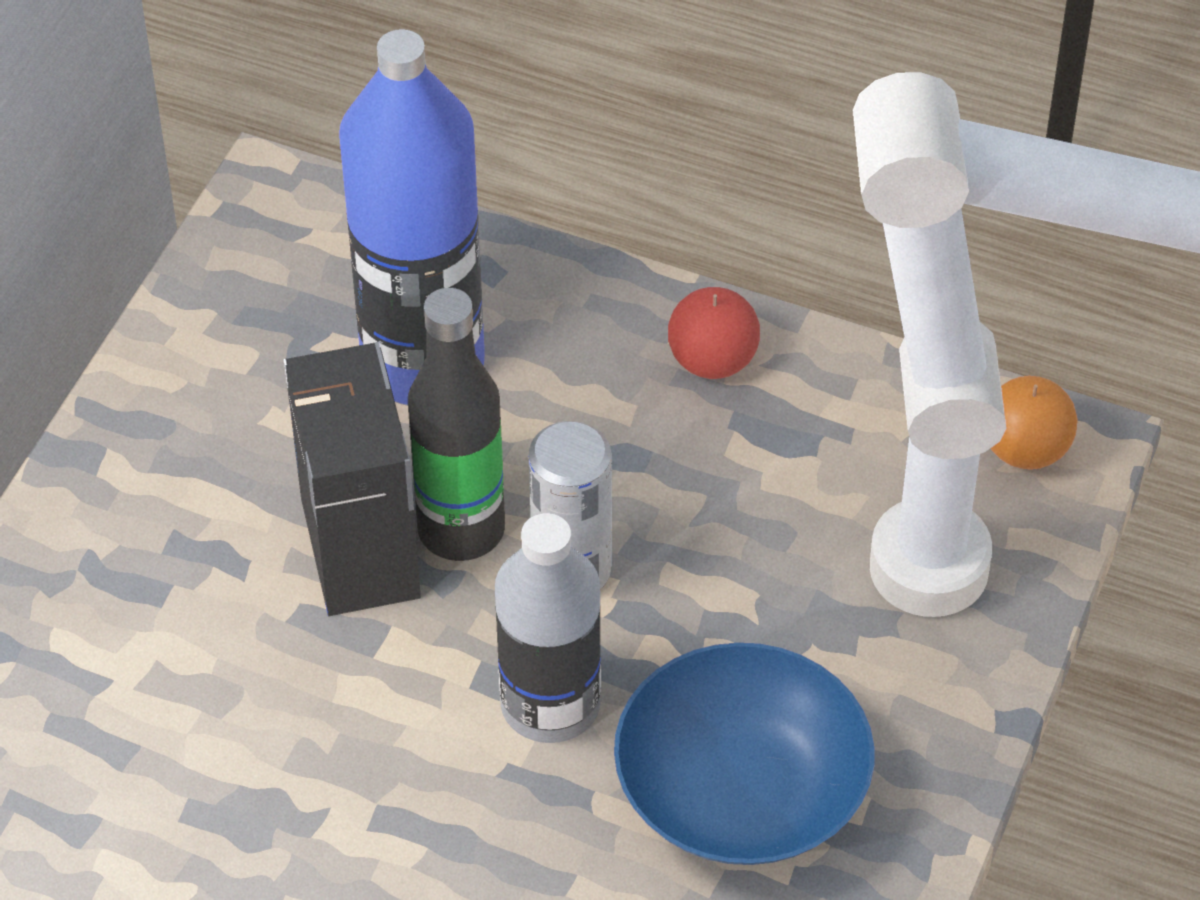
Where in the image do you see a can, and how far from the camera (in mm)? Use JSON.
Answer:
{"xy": [575, 486], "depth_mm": 2126}

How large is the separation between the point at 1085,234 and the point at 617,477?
1.349m

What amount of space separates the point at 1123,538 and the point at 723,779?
122.5cm

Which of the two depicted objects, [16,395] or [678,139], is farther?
[678,139]

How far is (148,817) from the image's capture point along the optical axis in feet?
6.977

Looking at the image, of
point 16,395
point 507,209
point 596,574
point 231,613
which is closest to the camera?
point 596,574

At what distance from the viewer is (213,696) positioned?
7.162 feet

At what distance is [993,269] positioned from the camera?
3.491 metres

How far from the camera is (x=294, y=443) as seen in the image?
222.7cm

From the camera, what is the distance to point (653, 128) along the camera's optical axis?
11.862ft

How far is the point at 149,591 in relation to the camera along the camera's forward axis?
2.235 metres

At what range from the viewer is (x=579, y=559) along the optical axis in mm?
2063

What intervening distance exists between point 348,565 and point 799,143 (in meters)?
1.526

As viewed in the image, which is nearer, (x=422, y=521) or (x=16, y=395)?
(x=422, y=521)

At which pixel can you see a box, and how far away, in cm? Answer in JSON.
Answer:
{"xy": [354, 478], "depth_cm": 211.1}

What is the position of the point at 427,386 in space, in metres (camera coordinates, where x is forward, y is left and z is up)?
(2.129, 0.110, 0.041)

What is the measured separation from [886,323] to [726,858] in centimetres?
145.8

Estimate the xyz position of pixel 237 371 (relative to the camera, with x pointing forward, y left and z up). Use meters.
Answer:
(2.351, 0.256, 0.055)

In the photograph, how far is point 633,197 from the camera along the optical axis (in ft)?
11.660
